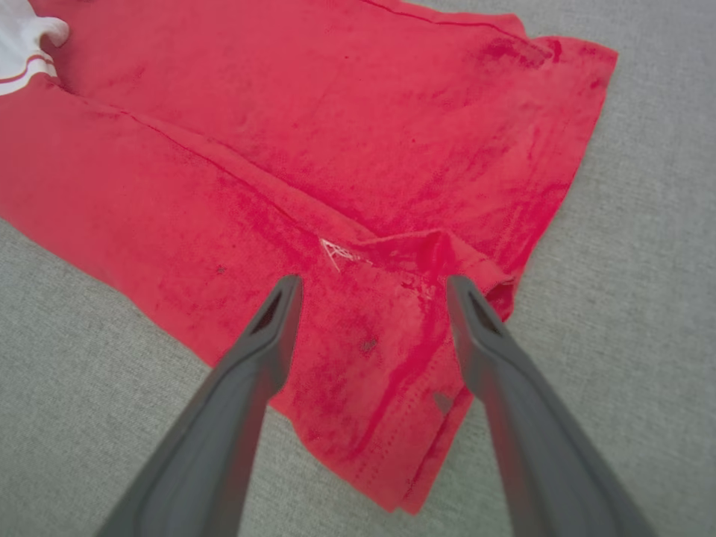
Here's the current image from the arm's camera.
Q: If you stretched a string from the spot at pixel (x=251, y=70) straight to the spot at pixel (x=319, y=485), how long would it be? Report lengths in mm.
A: ~222 mm
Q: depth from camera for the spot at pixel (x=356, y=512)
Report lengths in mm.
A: ~141 mm
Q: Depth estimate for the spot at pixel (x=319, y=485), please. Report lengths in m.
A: ~0.15 m
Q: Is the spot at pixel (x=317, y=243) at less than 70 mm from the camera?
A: no
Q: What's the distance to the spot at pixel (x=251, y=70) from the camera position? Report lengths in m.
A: ~0.22 m
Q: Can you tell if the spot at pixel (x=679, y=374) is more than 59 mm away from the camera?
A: yes
